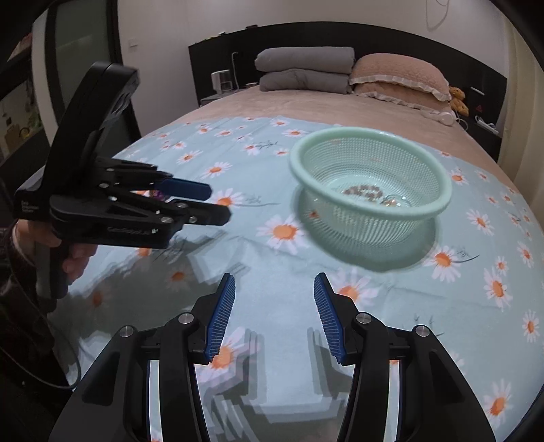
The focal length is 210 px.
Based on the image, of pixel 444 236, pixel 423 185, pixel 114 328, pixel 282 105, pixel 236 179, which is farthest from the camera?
pixel 282 105

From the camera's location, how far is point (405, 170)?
26.8 cm

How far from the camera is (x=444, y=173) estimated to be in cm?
18.5

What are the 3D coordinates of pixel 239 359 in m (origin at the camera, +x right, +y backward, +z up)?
(-0.026, -0.147, -0.110)

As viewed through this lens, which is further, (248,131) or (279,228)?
(248,131)

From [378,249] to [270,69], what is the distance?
1378 millimetres

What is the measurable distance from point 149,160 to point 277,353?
0.529 m

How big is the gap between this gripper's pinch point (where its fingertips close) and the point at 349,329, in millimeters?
65

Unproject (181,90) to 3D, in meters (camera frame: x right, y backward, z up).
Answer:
(-0.941, -1.703, 1.416)

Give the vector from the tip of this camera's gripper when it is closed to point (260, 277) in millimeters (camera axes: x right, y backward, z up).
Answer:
(-12, -76, -15)

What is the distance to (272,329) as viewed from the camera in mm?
166

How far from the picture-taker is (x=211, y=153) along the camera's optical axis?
42.5 cm

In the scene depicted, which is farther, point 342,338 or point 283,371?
point 283,371

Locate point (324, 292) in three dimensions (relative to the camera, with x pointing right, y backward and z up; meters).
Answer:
(0.027, -0.100, -0.034)

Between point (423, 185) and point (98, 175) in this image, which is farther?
point (423, 185)

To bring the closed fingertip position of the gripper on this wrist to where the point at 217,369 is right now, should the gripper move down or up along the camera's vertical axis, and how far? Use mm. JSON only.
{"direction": "down", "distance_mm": 82}

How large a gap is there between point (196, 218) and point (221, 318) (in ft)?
0.283

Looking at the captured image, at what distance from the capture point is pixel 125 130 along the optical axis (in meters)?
1.343

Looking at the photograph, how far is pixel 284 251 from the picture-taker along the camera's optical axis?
224 mm

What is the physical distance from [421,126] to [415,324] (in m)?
0.777

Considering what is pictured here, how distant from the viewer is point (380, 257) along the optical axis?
0.206 meters

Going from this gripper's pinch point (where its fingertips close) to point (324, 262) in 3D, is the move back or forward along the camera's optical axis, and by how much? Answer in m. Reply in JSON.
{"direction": "forward", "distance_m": 0.081}

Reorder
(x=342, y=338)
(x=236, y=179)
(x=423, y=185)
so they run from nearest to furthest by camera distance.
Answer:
(x=342, y=338) < (x=423, y=185) < (x=236, y=179)

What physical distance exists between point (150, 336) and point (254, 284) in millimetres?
137

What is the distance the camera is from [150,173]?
169 millimetres

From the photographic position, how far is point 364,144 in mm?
295

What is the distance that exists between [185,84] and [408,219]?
2392 mm
